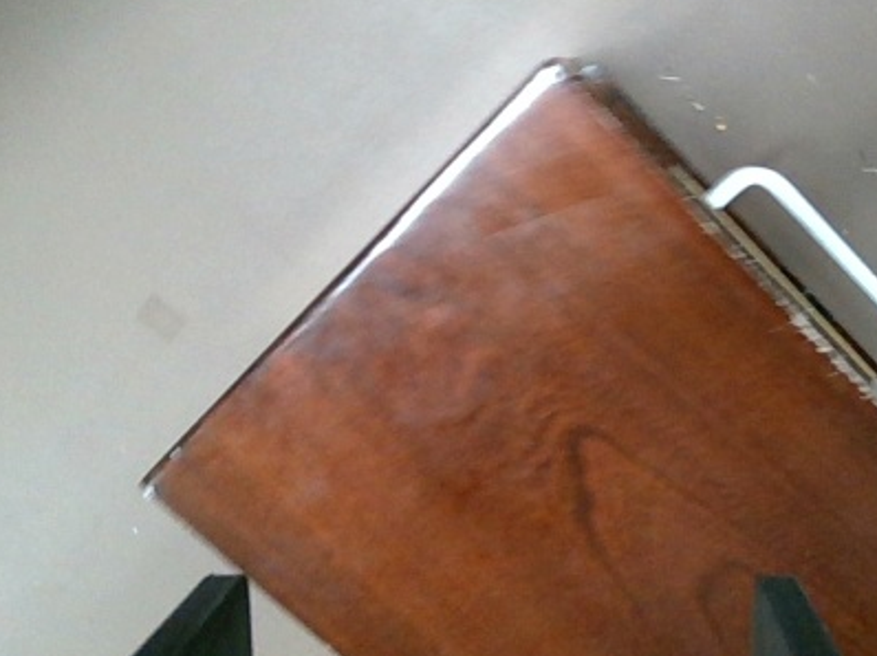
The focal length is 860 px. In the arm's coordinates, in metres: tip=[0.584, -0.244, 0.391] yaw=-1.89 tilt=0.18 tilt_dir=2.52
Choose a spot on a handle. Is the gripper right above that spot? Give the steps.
Handle: pixel (734, 183)
Spot straight below the gripper: (557, 308)
Gap right in the picture ≈ 0.078 m
Gap up in the picture ≈ 0.041 m
Picture right, in the arm's axes = (cos(yaw), sin(yaw)) = (cos(-1.89), sin(-1.89)) = (-0.314, -0.949)
Picture up, in the arm's axes = (-sin(yaw), cos(yaw)) = (0.949, -0.314)
Move = gap right · picture right + gap up · picture up = 0.078 · (-0.314, -0.949) + 0.041 · (0.949, -0.314) = (0.014, -0.087) m
Target = tip + move = (0.584, -0.244) + (0.014, -0.087) = (0.598, -0.331) m
Length of the move = √(0.014² + (-0.087)²) = 0.088 m
Lined up (within 0.02 m)? 0.088 ≥ 0.02, so no
